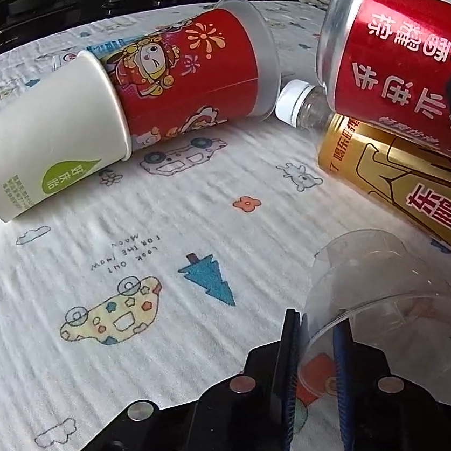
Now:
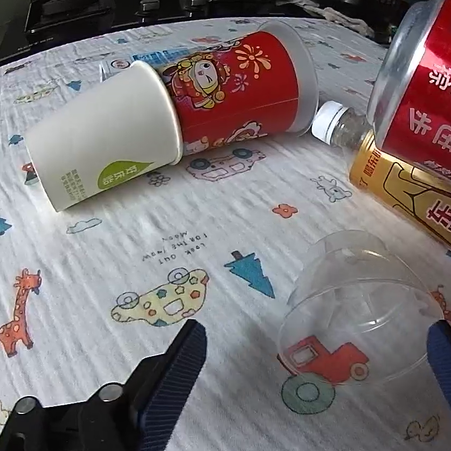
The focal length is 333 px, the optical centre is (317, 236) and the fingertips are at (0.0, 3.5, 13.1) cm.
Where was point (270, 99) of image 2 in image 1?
[225, 81]
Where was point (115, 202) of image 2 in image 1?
[65, 206]
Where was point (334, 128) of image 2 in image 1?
[300, 109]
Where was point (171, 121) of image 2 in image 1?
[115, 113]
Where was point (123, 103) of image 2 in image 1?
[64, 97]
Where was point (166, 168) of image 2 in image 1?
[117, 165]
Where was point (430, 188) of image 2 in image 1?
[410, 171]
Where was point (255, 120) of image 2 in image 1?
[211, 105]
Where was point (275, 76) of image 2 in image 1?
[230, 55]
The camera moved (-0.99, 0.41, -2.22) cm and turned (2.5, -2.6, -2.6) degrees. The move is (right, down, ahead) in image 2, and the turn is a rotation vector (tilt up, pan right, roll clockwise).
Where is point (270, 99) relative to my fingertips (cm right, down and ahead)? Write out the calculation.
Same point in image 1: (225, 81)
Lens distortion: too large to triangulate
Estimated depth ≈ 19.0 cm
Right of the camera ≈ -2.9 cm
Down from the camera ≈ -8.3 cm
Offset = (right, down, depth) − fingertips = (-2.9, -8.3, 19.0) − (0.0, 3.5, 13.1) = (-2.9, -11.8, 5.9) cm
Between the fingers? no
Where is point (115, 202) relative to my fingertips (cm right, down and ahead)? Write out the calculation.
Same point in image 1: (65, 206)
Lens distortion: too large to triangulate
Estimated depth ≈ 17.2 cm
Right of the camera ≈ -12.1 cm
Down from the camera ≈ -2.0 cm
Offset = (right, down, depth) − fingertips = (-12.1, -2.0, 17.2) − (0.0, 3.5, 13.1) = (-12.1, -5.5, 4.1) cm
Between the fingers? no
